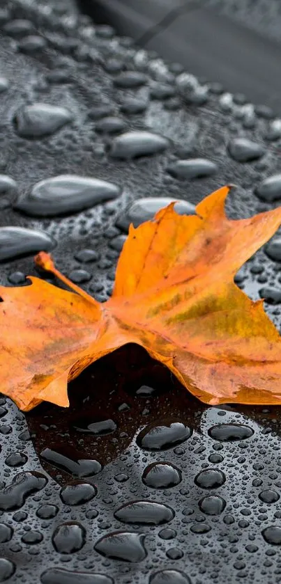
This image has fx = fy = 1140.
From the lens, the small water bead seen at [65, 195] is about 30.1 centimetres away.
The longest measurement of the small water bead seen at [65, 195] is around 2.8 centimetres.
